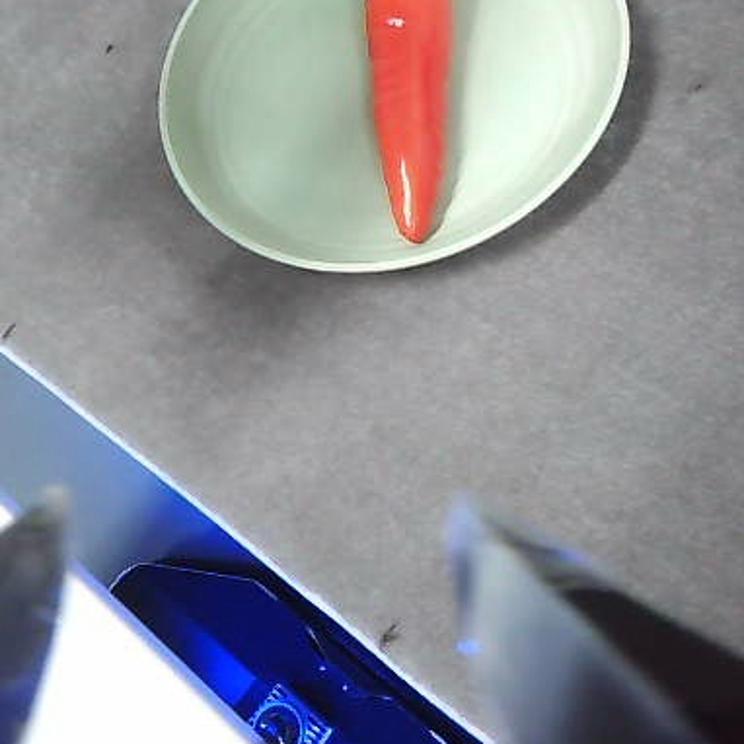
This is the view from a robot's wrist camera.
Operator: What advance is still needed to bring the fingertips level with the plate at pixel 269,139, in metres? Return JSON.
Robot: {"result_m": 0.294}
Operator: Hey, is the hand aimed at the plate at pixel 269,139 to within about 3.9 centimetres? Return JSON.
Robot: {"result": true}
